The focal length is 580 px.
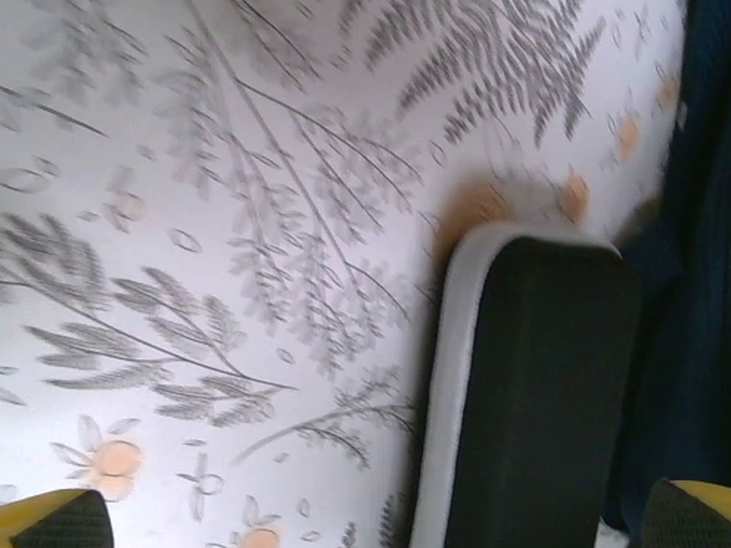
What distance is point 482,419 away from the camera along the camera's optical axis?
180mm

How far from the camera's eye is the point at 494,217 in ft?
0.711

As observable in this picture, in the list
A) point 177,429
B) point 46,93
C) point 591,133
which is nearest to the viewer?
point 46,93

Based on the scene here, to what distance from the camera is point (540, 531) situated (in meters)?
0.195

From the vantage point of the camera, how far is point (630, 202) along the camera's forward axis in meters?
0.265

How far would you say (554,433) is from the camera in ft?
0.624

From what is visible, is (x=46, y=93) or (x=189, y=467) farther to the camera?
(x=189, y=467)

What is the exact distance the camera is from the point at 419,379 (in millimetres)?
209

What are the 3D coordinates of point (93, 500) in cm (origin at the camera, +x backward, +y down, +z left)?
(-8.8, 3.6, 4.3)

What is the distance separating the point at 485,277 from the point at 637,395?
0.453 feet

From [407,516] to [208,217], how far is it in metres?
0.138

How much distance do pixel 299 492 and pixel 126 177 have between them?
112mm

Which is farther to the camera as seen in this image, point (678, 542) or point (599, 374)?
point (599, 374)

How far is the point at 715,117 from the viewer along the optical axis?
0.259m

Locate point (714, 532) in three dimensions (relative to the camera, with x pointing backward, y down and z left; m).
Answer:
(-0.074, 0.035, -0.047)

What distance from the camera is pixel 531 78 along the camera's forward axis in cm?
21.6

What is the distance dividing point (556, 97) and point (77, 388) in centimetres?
19.4
